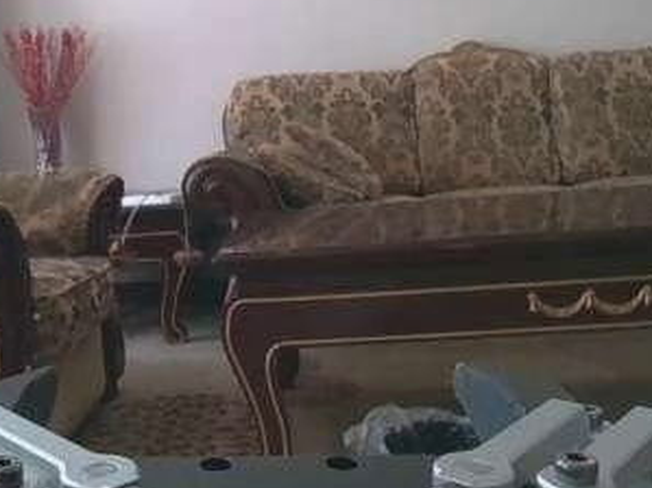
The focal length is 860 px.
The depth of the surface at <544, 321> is 69.6 in.
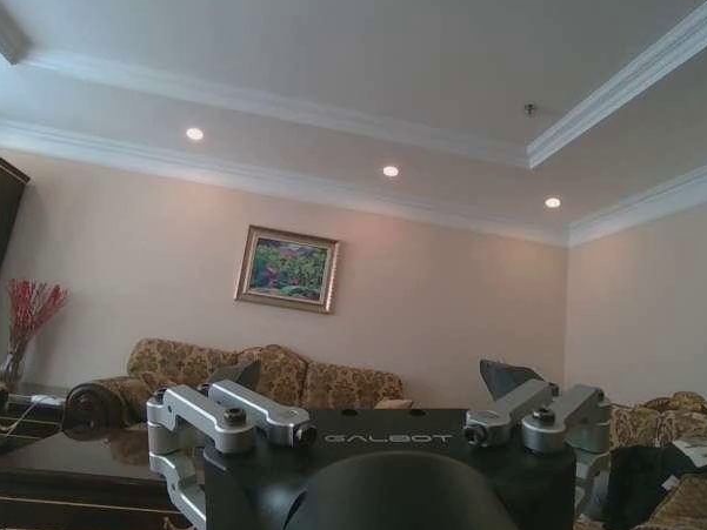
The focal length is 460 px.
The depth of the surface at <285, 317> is 148.9 in.
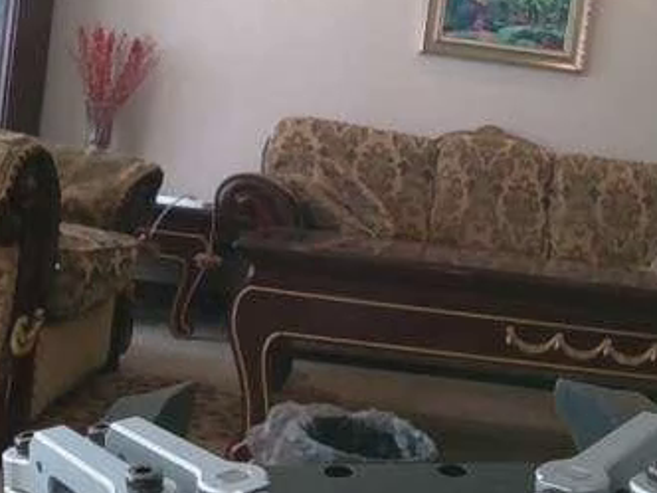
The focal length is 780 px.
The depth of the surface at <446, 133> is 142.6 in.
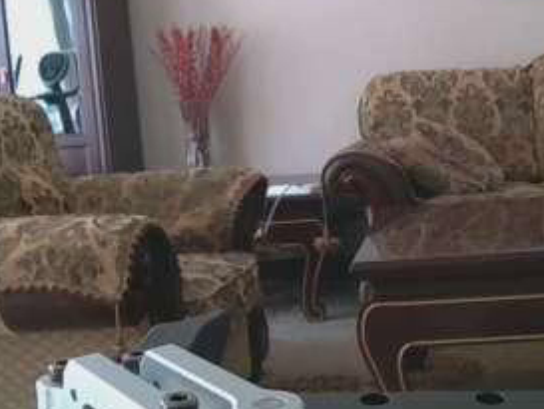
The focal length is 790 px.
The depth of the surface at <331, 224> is 117.9 in.
